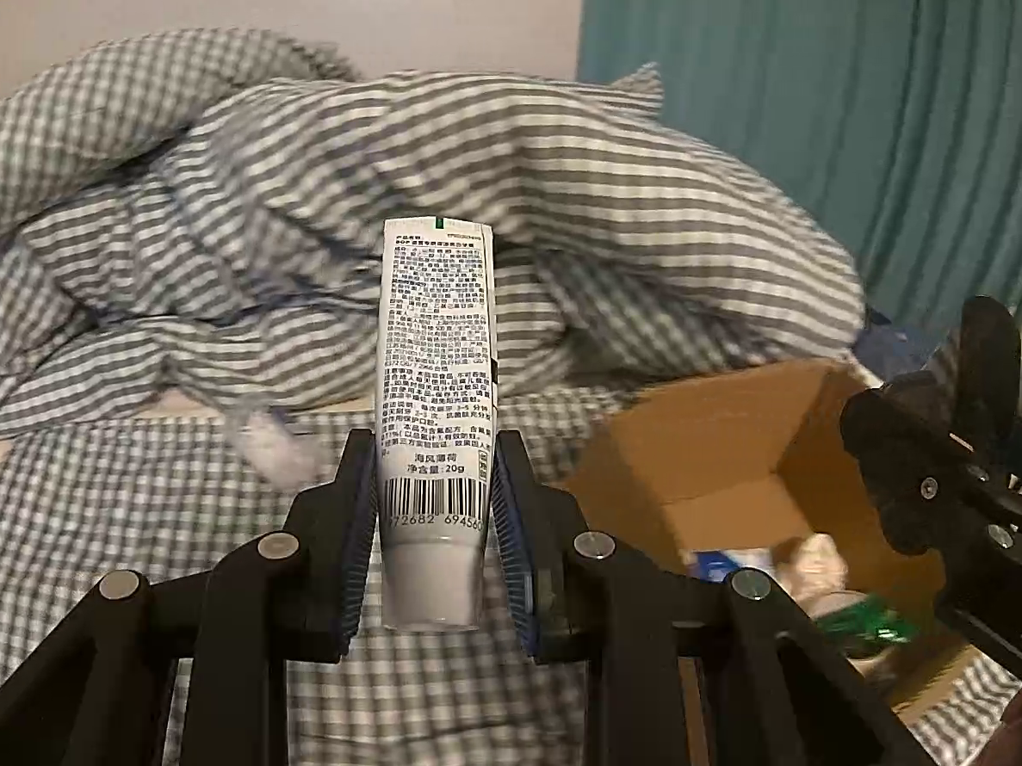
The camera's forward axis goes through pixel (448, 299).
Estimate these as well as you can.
Estimate where the white printed tube is relative to the camera in 3D, returning x, y, z in cm with axes x right, y up, z backward.
(0.1, -1.7, -12.8)
